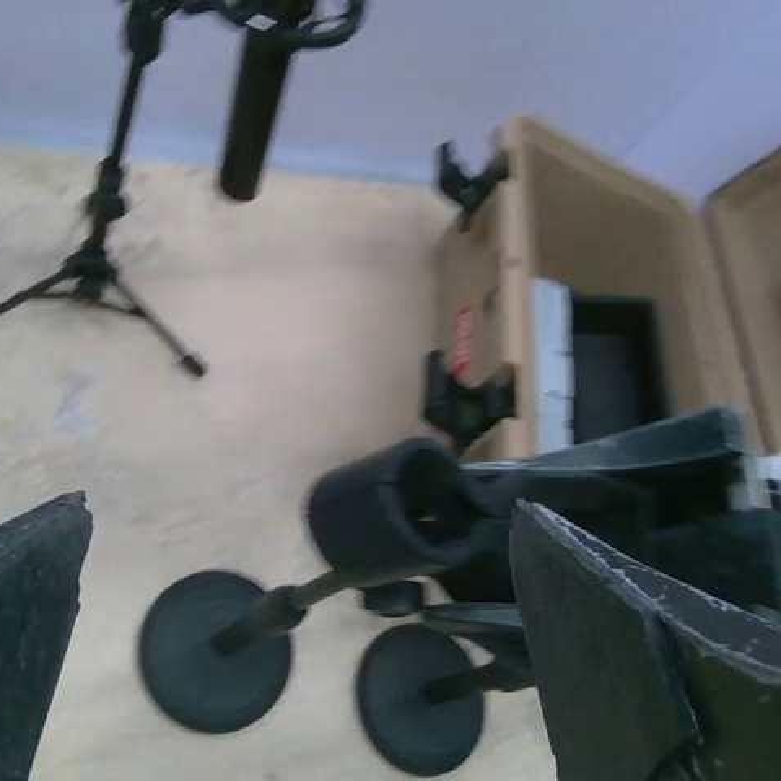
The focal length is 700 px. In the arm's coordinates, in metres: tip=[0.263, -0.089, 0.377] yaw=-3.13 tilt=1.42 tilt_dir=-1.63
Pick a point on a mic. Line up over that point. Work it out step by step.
Mic: pixel (267, 52)
Spot straight below the gripper: (87, 725)
Offset right in the image ≈ 0.013 m
Offset up in the image ≈ 0.343 m
Image right, in the arm's axes = (cos(yaw), sin(yaw)) = (cos(-3.13), sin(-3.13)) = (-1.000, -0.012)
Image up, in the arm's axes = (-sin(yaw), cos(yaw)) = (0.012, -1.000)
Move = offset right × image right + offset up × image up = 0.013 × (-1.000, -0.012) + 0.343 × (0.012, -1.000) = (-0.009, -0.343) m
Target = tip + move = (0.263, -0.089) + (-0.009, -0.343) = (0.254, -0.432) m
Length of the move = √((-0.009)² + (-0.343)²) = 0.343 m
Lined up before moving (within 0.02 m)? 0.343 ≥ 0.02, so no
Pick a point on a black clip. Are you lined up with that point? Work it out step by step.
Black clip: pixel (462, 410)
Spot straight below the gripper: (87, 725)
Offset right in the image ≈ 0.215 m
Offset up in the image ≈ 0.209 m
Image right, in the arm's axes = (cos(yaw), sin(yaw)) = (cos(-3.13), sin(-3.13)) = (-1.000, -0.012)
Image up, in the arm's axes = (-sin(yaw), cos(yaw)) = (0.012, -1.000)
Move = offset right × image right + offset up × image up = 0.215 × (-1.000, -0.012) + 0.209 × (0.012, -1.000) = (-0.212, -0.212) m
Target = tip + move = (0.263, -0.089) + (-0.212, -0.212) = (0.051, -0.301) m
Length of the move = √((-0.212)² + (-0.212)²) = 0.300 m
Lined up (within 0.02 m)? 0.300 ≥ 0.02, so no
